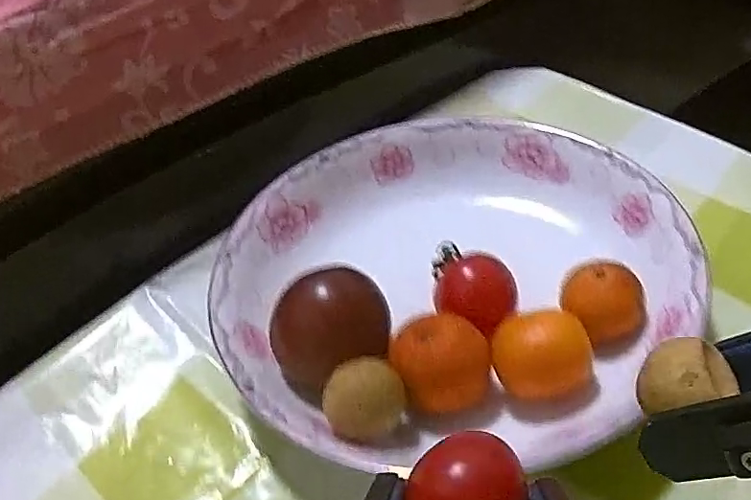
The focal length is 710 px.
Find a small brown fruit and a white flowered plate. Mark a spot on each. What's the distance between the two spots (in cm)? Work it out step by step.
Small brown fruit: pixel (681, 373), depth ≈ 17.1 cm
White flowered plate: pixel (548, 199), depth ≈ 31.1 cm
Gap in the image plane ≈ 7.0 cm
Depth gap = 31.1 - 17.1 = 14.0 cm
Total distance = sqrt(gap in the image plane^2 + depth gap^2) = sqrt(7.0^2 + 14.0^2) = 15.7 cm
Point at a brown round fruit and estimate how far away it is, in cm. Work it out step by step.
Pixel: (329, 316)
Edge pixels: (275, 357), (380, 293)
Size in pixels = sqrt((380 - 275)^2 + (357 - 293)^2) = 123 px
Physical size ≈ 4.2 cm
Depth = focal length * physical size / size in pixels = 710 * 4.2 / 123 = 24.2 cm
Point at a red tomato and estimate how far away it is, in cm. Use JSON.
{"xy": [468, 498], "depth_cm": 14.6}
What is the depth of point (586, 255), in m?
0.294
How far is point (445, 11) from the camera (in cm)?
36.0
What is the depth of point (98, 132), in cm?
26.4
